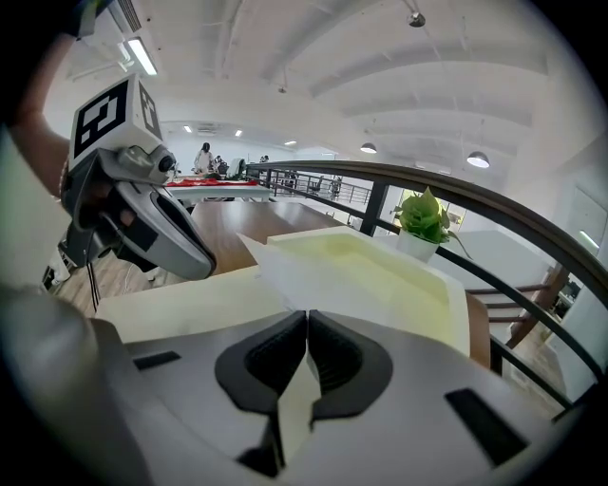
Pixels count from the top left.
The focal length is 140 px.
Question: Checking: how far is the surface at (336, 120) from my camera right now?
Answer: Around 387.9 cm.

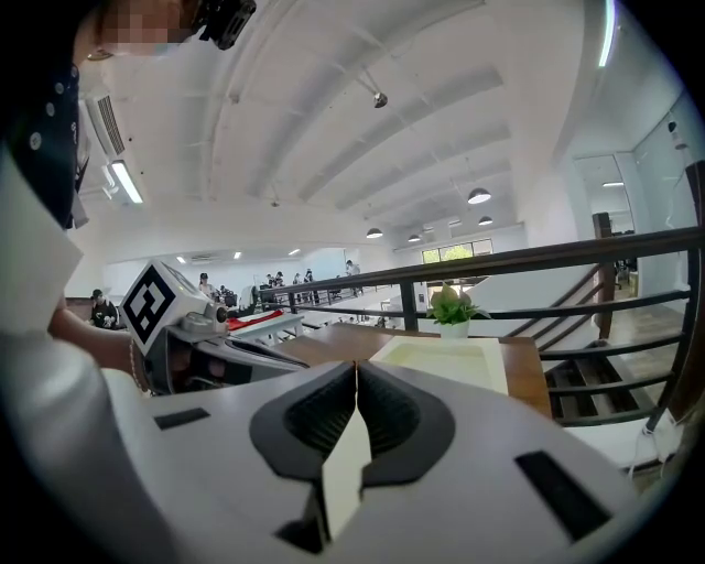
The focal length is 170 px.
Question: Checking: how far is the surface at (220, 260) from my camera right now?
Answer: Around 438.3 cm.

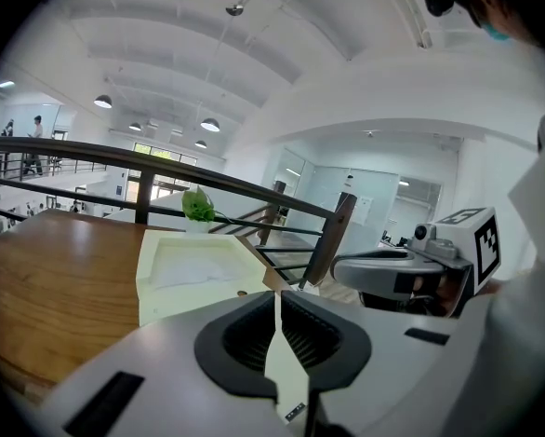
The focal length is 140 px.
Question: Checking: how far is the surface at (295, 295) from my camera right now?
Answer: Around 9.3 cm.

